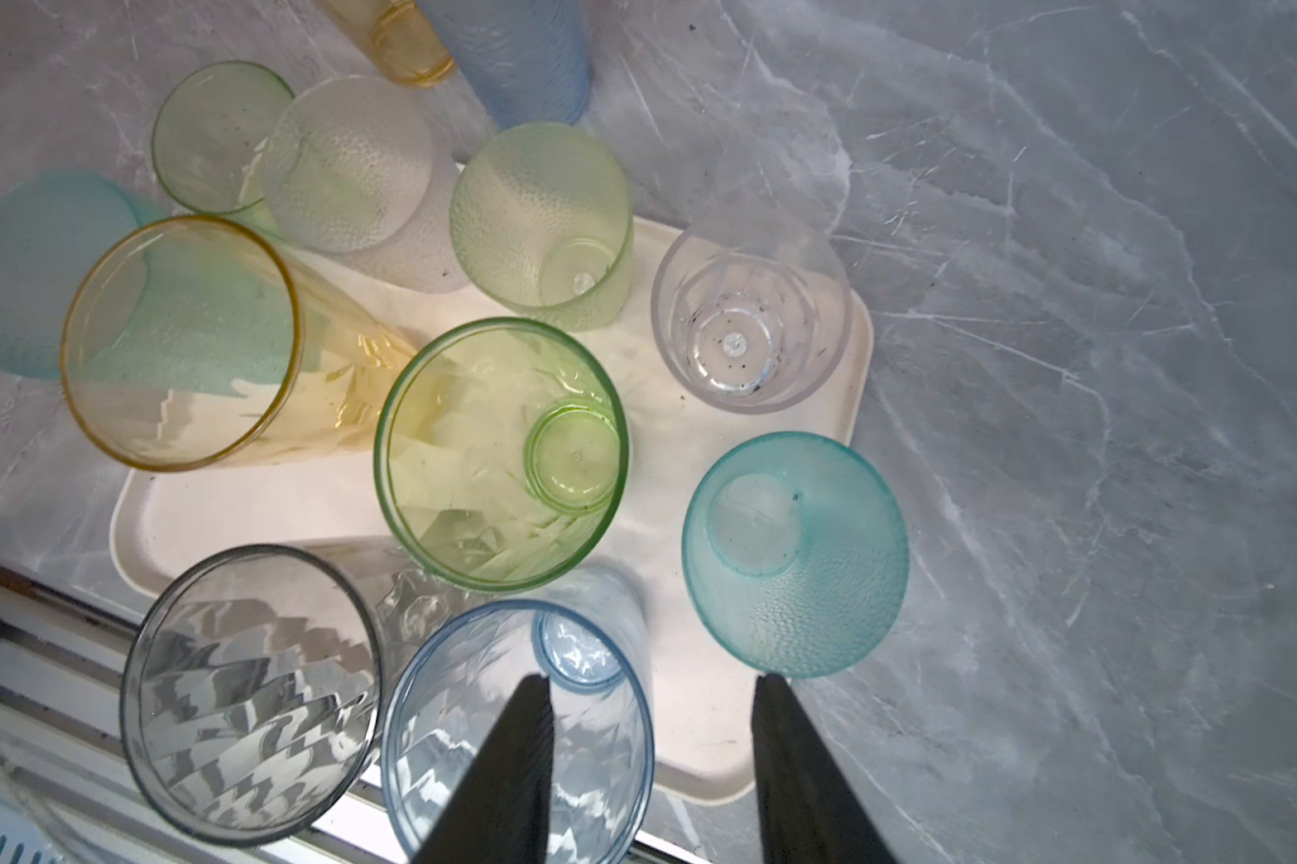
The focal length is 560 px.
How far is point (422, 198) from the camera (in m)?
0.23
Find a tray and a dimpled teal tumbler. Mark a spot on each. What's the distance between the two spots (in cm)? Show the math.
Tray: at (180, 516), depth ≈ 32.2 cm
Dimpled teal tumbler: at (793, 537), depth ≈ 20.0 cm
Offset across the image ≈ 32.6 cm
Depth offset = 32.2 - 20.0 = 12.2 cm
Total distance = √(offset across the image² + depth offset²) = √(32.6² + 12.2²) = 34.8 cm
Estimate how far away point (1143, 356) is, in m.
0.32
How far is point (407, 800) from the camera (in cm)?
17.0
